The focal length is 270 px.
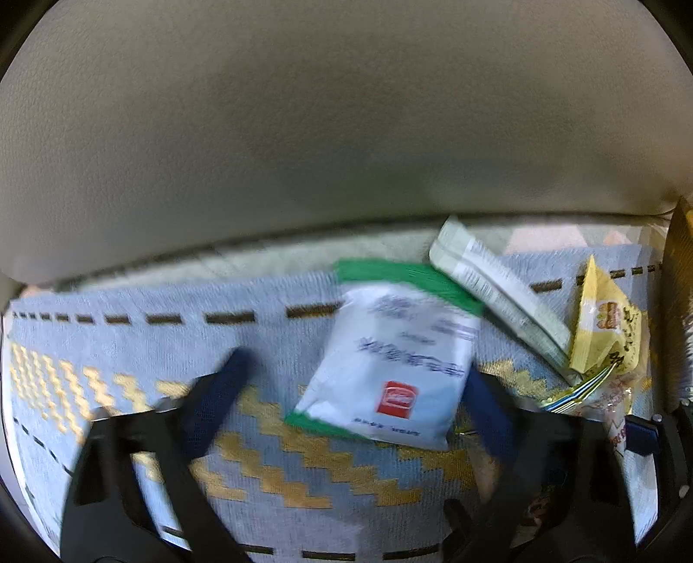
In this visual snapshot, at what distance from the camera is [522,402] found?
0.071 m

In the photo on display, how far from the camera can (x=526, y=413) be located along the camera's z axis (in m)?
0.065

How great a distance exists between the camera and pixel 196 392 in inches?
2.85

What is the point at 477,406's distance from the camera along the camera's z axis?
0.283ft
